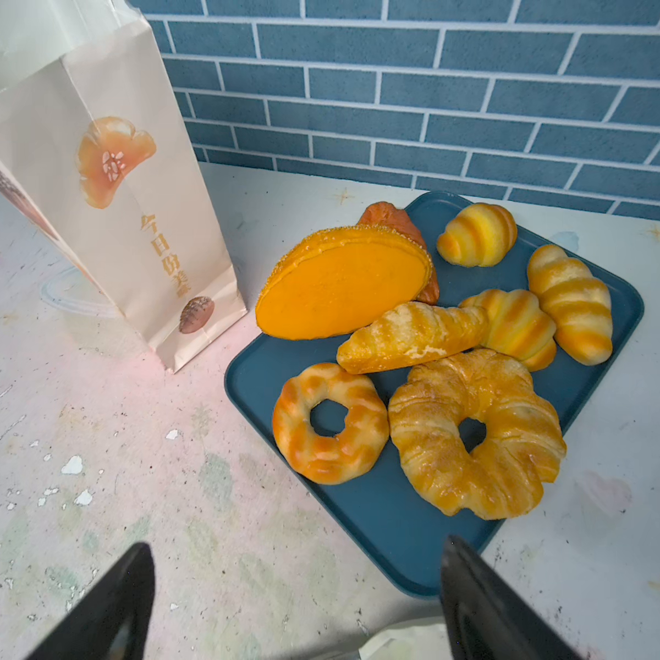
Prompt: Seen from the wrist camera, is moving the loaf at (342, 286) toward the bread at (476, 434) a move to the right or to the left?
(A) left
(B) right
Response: B

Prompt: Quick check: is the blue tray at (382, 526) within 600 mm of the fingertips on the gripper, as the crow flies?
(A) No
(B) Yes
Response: B

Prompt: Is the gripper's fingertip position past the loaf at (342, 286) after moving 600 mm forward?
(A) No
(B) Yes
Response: B

